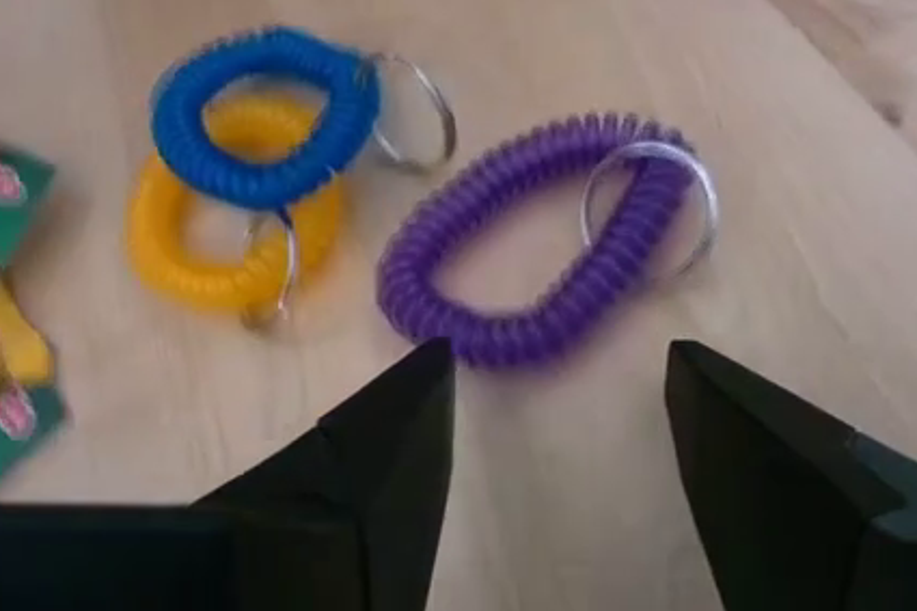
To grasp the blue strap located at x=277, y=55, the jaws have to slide left.
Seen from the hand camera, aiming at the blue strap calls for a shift up.
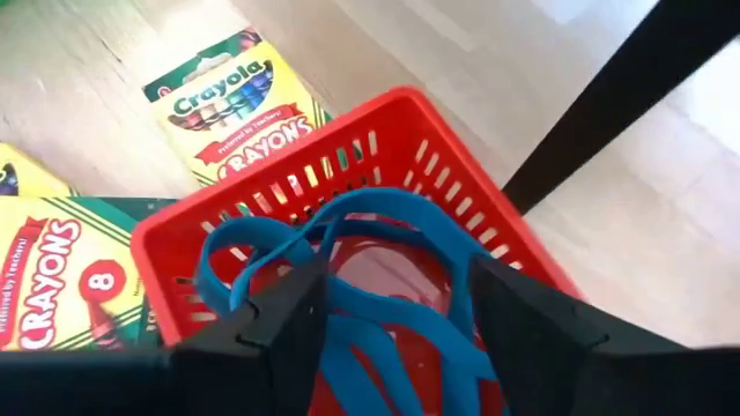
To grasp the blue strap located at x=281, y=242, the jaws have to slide left.
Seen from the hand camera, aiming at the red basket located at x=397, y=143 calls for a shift up.
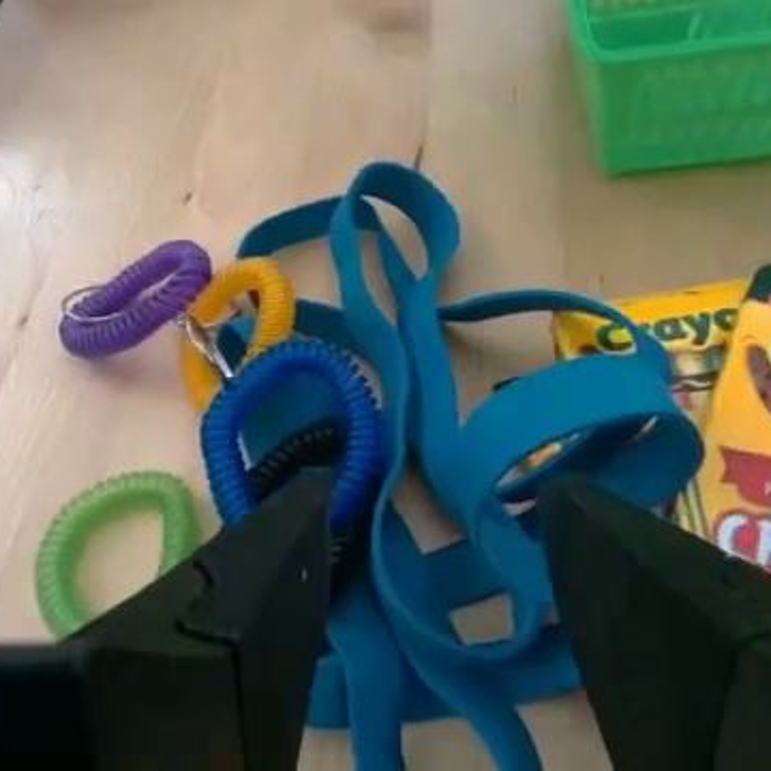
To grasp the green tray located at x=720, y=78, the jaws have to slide right.
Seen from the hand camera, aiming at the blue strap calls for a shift down.
